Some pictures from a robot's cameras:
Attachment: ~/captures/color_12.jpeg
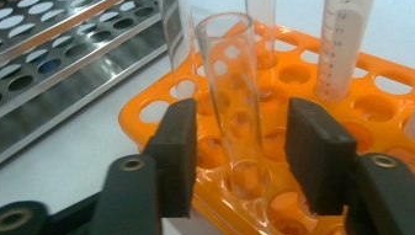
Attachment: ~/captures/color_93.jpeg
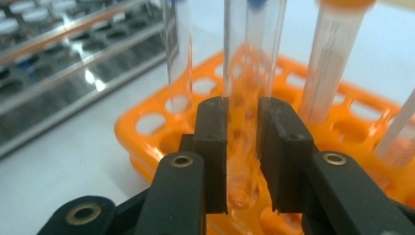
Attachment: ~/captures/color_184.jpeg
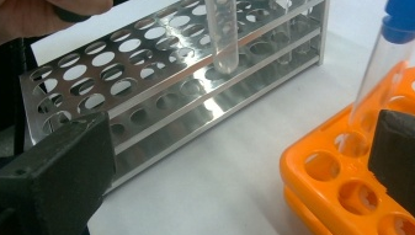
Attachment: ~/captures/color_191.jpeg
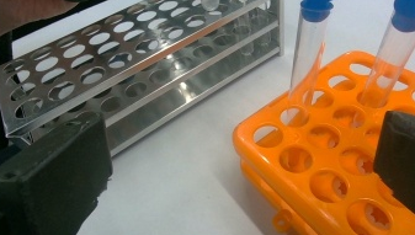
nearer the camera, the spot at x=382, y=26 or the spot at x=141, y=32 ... spot at x=141, y=32
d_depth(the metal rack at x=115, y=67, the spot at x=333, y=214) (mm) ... 82
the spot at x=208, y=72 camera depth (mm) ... 259
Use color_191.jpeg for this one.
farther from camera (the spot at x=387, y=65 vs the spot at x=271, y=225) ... spot at x=271, y=225
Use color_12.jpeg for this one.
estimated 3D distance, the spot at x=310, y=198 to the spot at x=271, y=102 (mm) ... 72
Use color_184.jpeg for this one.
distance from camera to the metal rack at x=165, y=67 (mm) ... 190
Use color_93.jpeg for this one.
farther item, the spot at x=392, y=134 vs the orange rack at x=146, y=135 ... orange rack at x=146, y=135
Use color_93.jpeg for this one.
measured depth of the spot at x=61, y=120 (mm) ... 228
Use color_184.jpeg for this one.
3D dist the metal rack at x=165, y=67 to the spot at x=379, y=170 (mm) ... 149
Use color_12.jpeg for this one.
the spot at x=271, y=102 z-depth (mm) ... 143
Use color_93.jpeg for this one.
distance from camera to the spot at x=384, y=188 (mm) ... 118
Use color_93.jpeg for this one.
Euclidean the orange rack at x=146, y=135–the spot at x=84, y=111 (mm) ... 118
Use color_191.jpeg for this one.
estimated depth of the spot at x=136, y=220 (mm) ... 194
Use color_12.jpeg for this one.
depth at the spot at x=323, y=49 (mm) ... 111
